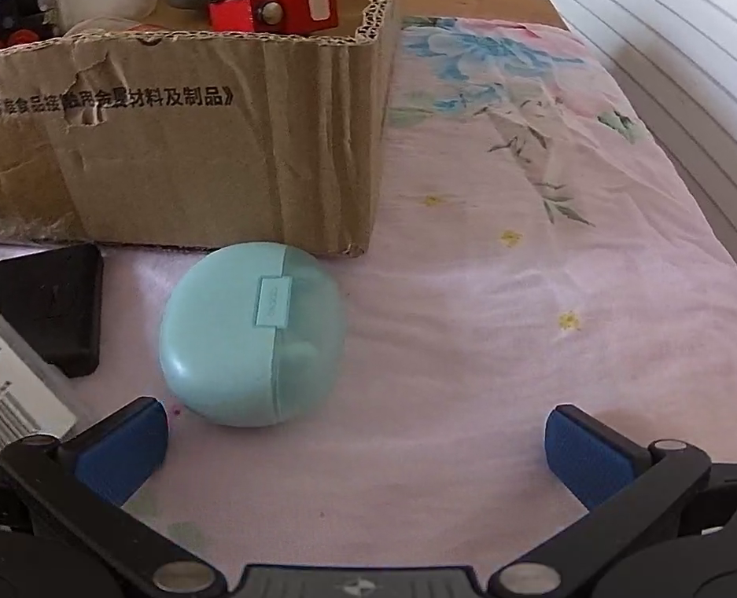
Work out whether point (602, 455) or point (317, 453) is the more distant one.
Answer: Point (317, 453)
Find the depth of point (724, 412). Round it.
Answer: Approximately 0.15 meters
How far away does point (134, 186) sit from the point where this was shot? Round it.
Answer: Approximately 0.17 meters
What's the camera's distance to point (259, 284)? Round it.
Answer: Approximately 0.16 meters
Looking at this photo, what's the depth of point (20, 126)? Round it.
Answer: Approximately 0.15 meters
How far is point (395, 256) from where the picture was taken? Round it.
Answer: Approximately 0.19 meters
